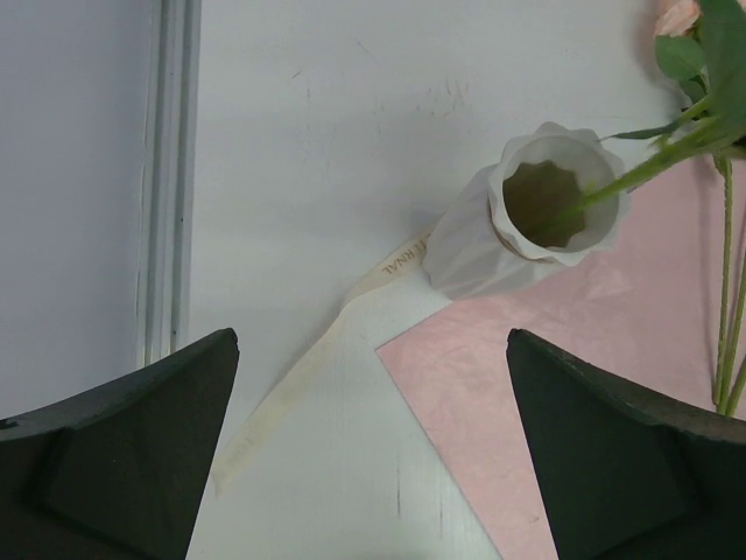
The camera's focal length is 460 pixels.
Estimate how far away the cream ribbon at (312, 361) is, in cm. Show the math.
Real size ~ 31.8 cm
Endpoints: (213, 478), (425, 230)
Size in the image = sqrt((425 - 213)**2 + (478 - 230)**2) = 326 px
Distance = focal length * real size / size in the image = 460 * 31.8 / 326 = 44.9 cm
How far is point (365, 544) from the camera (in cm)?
43.2
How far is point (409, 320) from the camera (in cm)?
45.0
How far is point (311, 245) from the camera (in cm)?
45.7
